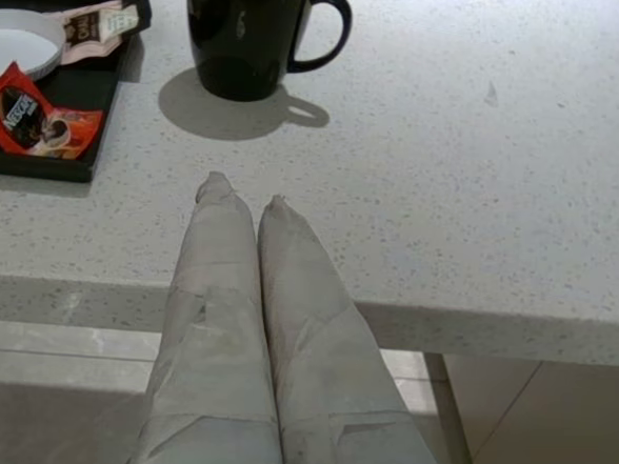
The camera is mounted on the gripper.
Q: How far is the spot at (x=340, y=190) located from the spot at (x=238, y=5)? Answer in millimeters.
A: 133 millimeters or so.
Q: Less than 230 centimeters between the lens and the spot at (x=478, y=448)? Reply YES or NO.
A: YES.
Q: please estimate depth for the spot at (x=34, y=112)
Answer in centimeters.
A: Roughly 41 centimeters.
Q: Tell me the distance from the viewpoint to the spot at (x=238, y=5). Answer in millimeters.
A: The depth is 433 millimeters.
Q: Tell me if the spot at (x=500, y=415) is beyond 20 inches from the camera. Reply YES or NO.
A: YES.
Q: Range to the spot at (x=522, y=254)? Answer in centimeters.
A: 43 centimeters.
